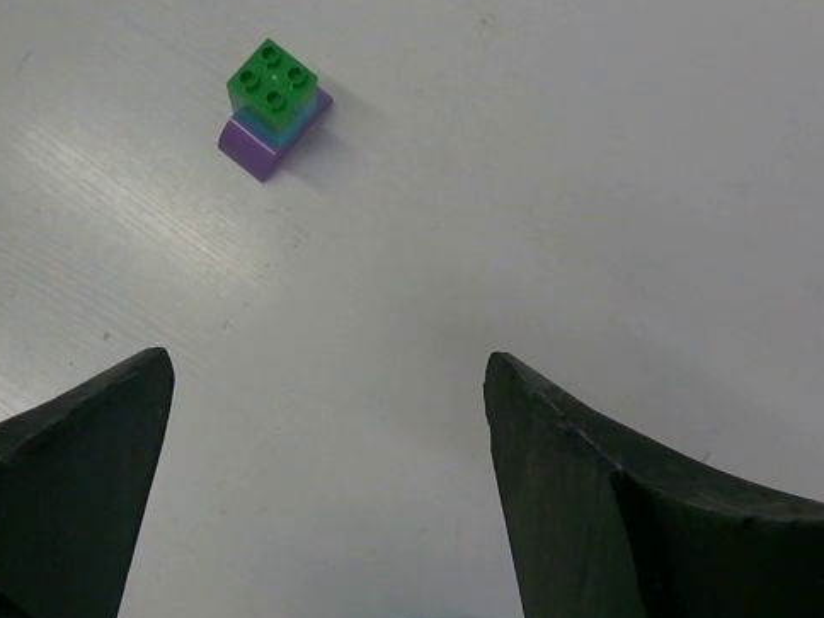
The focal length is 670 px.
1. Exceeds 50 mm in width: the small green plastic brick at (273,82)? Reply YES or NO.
NO
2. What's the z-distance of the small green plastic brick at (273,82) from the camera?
316 mm
